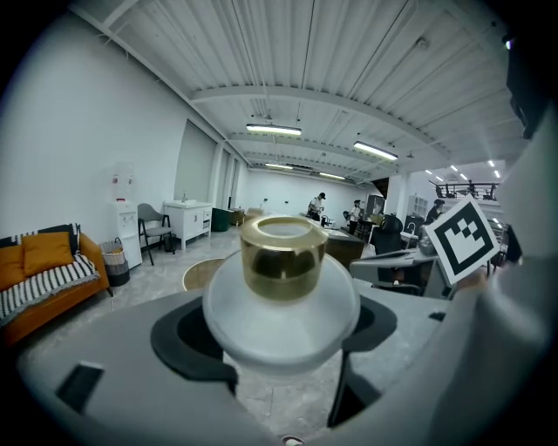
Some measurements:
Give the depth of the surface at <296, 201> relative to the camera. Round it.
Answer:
Roughly 5.71 metres
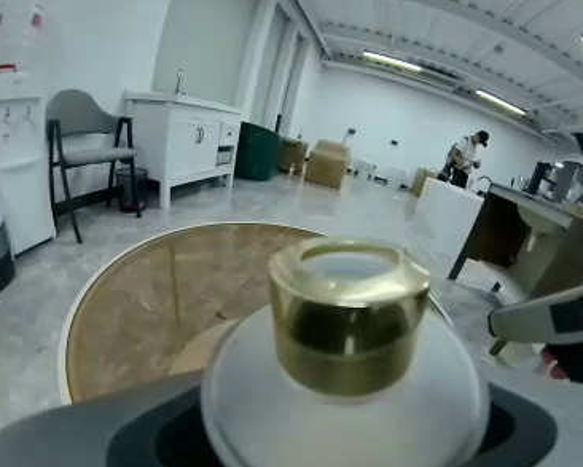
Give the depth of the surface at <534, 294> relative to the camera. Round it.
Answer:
Roughly 0.71 metres
